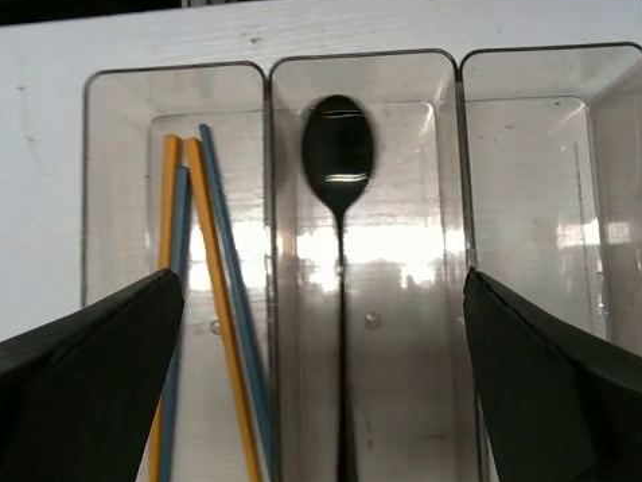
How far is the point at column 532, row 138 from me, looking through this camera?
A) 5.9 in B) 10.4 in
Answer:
B)
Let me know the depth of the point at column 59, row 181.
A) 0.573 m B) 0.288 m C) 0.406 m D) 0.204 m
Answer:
B)
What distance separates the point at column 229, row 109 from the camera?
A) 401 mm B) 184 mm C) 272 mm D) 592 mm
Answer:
C)
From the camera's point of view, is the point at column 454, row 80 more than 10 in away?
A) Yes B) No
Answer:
B)
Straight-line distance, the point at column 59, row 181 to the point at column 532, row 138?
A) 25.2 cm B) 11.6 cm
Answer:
A)
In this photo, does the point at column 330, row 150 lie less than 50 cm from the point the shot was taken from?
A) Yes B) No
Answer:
A)
